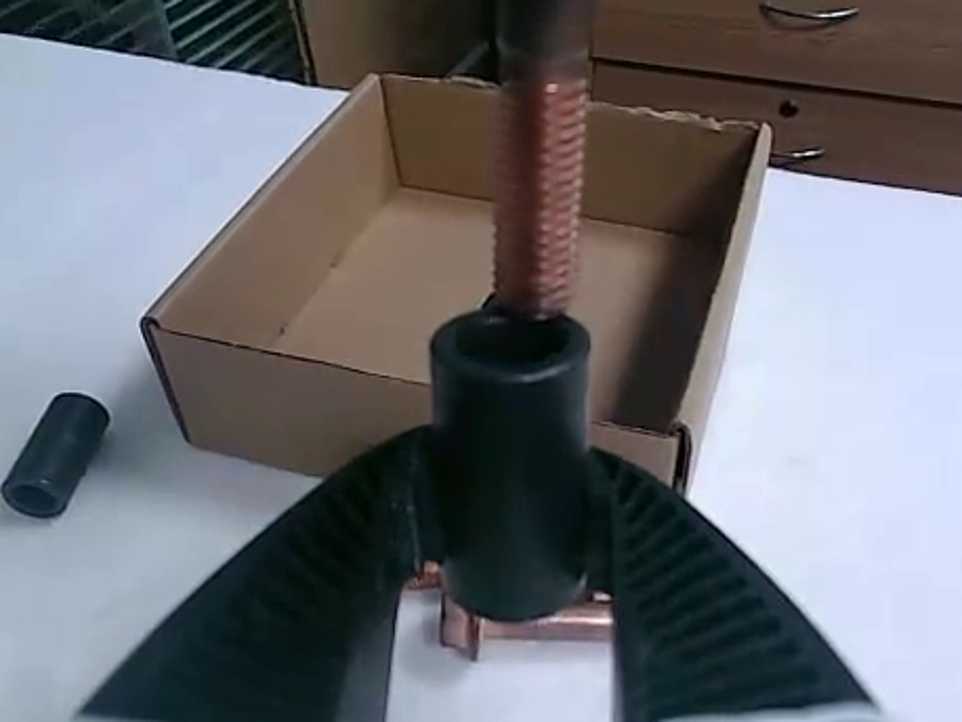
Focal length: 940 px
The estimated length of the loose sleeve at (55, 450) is 3.9 centimeters.
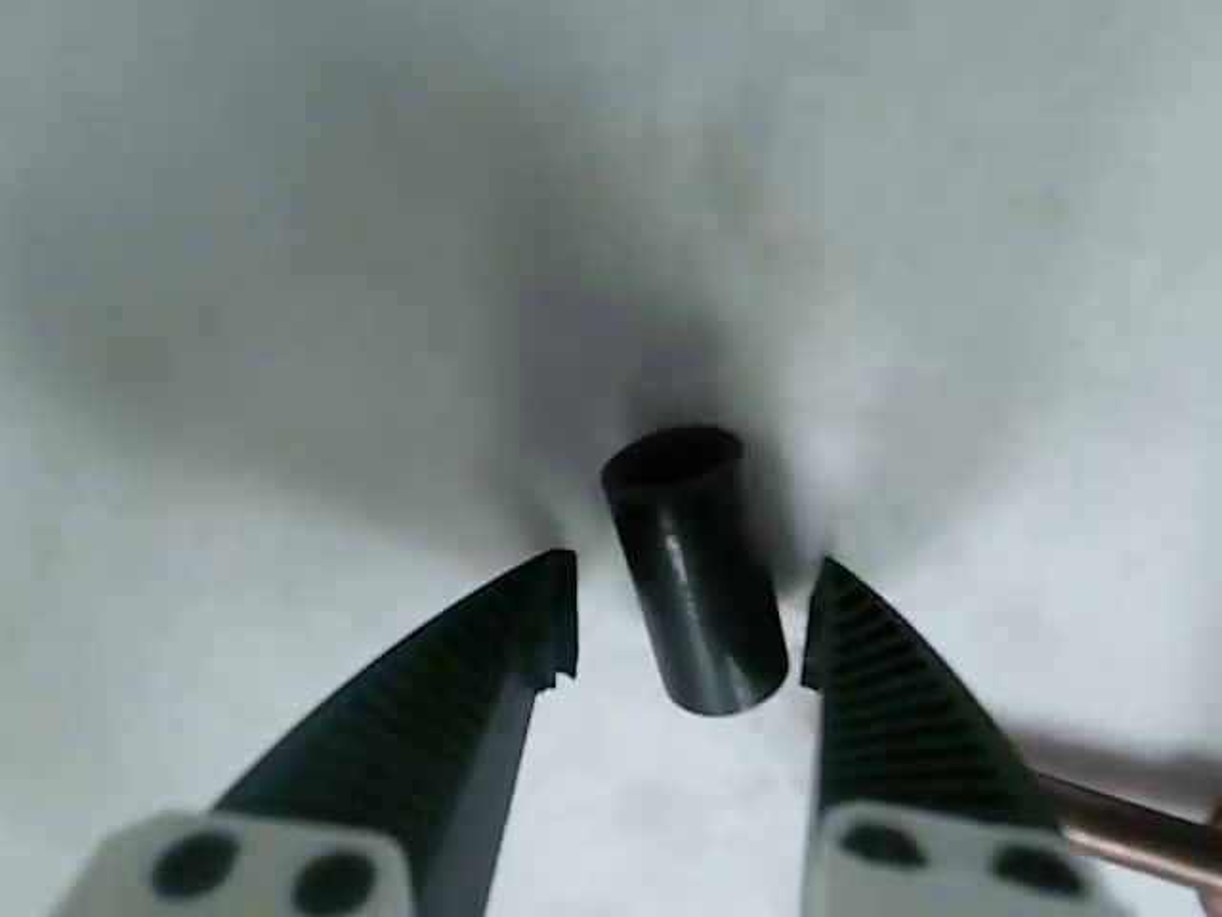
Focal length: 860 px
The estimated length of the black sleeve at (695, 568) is 3.9 centimeters.
